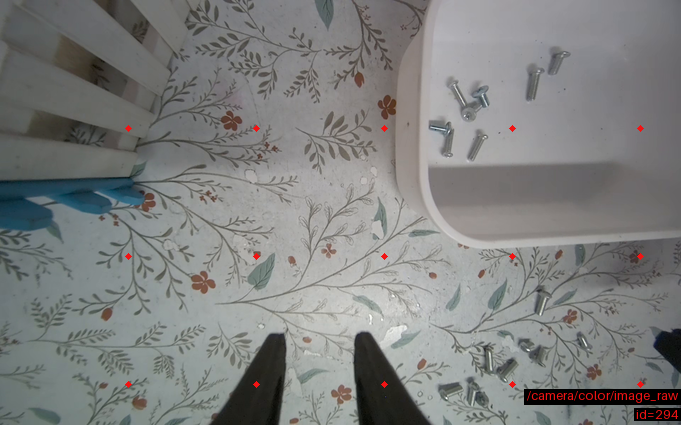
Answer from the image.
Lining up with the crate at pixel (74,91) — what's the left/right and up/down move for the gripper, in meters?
0.120 metres to the left / 0.085 metres up

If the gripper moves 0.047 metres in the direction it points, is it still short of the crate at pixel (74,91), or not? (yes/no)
Yes

